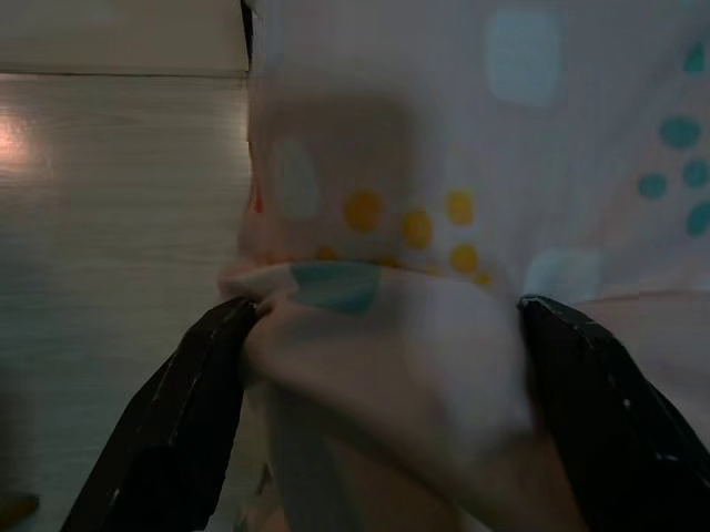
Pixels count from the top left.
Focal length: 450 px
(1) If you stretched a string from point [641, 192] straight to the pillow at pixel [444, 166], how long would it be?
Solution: 5.5 centimeters
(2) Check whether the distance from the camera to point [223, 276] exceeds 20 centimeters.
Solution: No
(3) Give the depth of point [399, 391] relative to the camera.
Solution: 8.7 centimeters
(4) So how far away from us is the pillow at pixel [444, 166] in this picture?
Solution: 9.7 centimeters
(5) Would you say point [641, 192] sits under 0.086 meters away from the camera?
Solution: No
